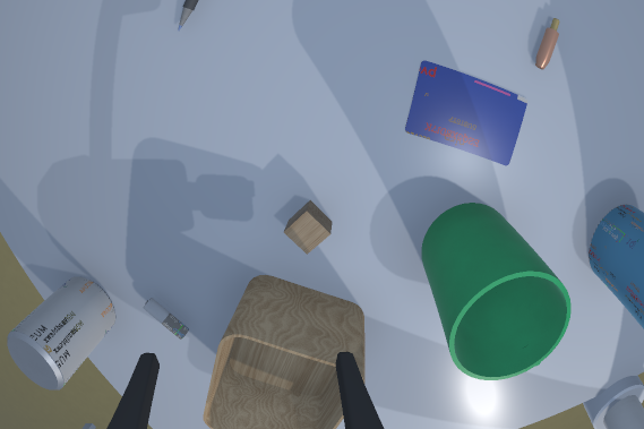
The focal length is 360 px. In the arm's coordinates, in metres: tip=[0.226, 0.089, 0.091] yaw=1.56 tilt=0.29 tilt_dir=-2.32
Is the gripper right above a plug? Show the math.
Plug: at (548, 44)
Going straight down, the gripper lands at: (294, 228)
Error right in the image ≈ 0.177 m
Error up in the image ≈ 0.151 m
Image right, in the arm's axes = (cos(yaw), sin(yaw)) = (cos(1.56), sin(1.56)) = (0.011, 1.000)
Image up, in the arm's axes = (-sin(yaw), cos(yaw)) = (-1.000, 0.011)
Move = error right * image right + error up * image up = 0.177 * (0.011, 1.000) + 0.151 * (-1.000, 0.011) = (-0.149, 0.179) m
Target = tip + move = (0.226, 0.089) + (-0.149, 0.179) = (0.077, 0.268) m
Distance to move = sqrt((-0.149)^2 + 0.179^2) = 0.233 m
Lined up (within 0.02 m)? 0.233 >= 0.02, so no
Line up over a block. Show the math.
Block: at (308, 228)
Going straight down, the gripper lands at: (294, 228)
Error right in the image ≈ 0.010 m
Error up in the image ≈ 0.001 m
Image right, in the arm's axes = (cos(yaw), sin(yaw)) = (cos(1.56), sin(1.56)) = (0.011, 1.000)
Image up, in the arm's axes = (-sin(yaw), cos(yaw)) = (-1.000, 0.011)
Move = error right * image right + error up * image up = 0.010 * (0.011, 1.000) + 0.001 * (-1.000, 0.011) = (-0.001, 0.010) m
Target = tip + move = (0.226, 0.089) + (-0.001, 0.010) = (0.225, 0.099) m
Distance to move = sqrt((-0.001)^2 + 0.010^2) = 0.010 m
Already lined up (within 0.02 m)? 0.010 < 0.02, so yes
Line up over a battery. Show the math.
Battery: at (165, 318)
Going straight down, the gripper lands at: (294, 228)
Error right in the image ≈ -0.127 m
Error up in the image ≈ -0.110 m
Image right, in the arm's axes = (cos(yaw), sin(yaw)) = (cos(1.56), sin(1.56)) = (0.011, 1.000)
Image up, in the arm's axes = (-sin(yaw), cos(yaw)) = (-1.000, 0.011)
Move = error right * image right + error up * image up = -0.127 * (0.011, 1.000) + (-0.110) * (-1.000, 0.011) = (0.109, -0.128) m
Target = tip + move = (0.226, 0.089) + (0.109, -0.128) = (0.335, -0.039) m
Distance to move = sqrt(0.109^2 + (-0.128)^2) = 0.168 m
Already lined up (within 0.02 m)? 0.168 >= 0.02, so no
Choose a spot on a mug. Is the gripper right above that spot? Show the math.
Mug: at (506, 312)
Going straight down, the gripper lands at: (294, 228)
Error right in the image ≈ 0.164 m
Error up in the image ≈ -0.041 m
Image right, in the arm's axes = (cos(yaw), sin(yaw)) = (cos(1.56), sin(1.56)) = (0.011, 1.000)
Image up, in the arm's axes = (-sin(yaw), cos(yaw)) = (-1.000, 0.011)
Move = error right * image right + error up * image up = 0.164 * (0.011, 1.000) + (-0.041) * (-1.000, 0.011) = (0.043, 0.164) m
Target = tip + move = (0.226, 0.089) + (0.043, 0.164) = (0.269, 0.253) m
Distance to move = sqrt(0.043^2 + 0.164^2) = 0.170 m
Lined up (within 0.02 m)? 0.170 >= 0.02, so no
